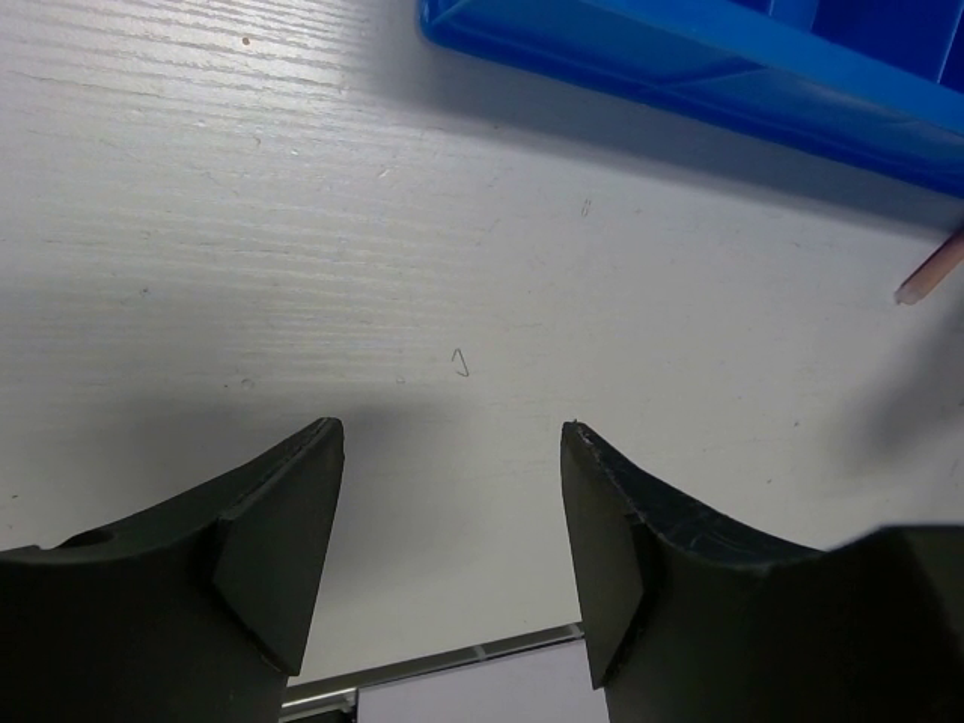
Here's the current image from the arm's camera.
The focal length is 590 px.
end effector advance needed to reach the thin tan stick @ 945,259 (meters):
0.17
the blue tray @ 851,82 along-axis offset from fingertips (meters):
0.08
side shift to align with the blue tray @ 851,82 (meters):
0.11 to the right
the thin tan stick @ 945,259 side relative to gripper (left/right):
right
